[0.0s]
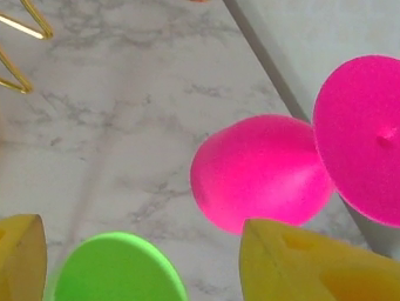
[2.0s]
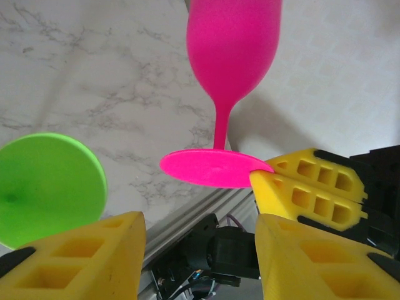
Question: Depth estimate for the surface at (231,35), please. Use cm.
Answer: About 17.1 cm

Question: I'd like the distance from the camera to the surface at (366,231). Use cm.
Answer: About 13.7 cm

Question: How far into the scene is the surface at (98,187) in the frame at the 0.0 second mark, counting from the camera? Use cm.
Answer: About 47.1 cm

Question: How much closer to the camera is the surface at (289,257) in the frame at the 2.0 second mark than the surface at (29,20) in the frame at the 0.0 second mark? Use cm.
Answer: 46.0 cm

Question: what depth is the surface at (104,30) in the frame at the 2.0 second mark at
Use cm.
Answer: About 42.9 cm

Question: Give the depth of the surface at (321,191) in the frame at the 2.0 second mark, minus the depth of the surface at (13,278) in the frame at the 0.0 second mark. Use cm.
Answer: 7.0 cm

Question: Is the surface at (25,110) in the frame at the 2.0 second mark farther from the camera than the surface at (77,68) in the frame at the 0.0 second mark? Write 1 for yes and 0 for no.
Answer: 0

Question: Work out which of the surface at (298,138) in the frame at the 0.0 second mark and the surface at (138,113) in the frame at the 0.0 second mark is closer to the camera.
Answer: The surface at (298,138) in the frame at the 0.0 second mark

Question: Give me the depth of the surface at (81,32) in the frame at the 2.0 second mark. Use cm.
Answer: About 39.5 cm

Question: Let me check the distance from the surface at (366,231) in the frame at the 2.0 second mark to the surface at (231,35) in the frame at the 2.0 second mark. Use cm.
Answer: About 14.9 cm

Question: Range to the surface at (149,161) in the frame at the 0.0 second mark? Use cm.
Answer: About 53.0 cm

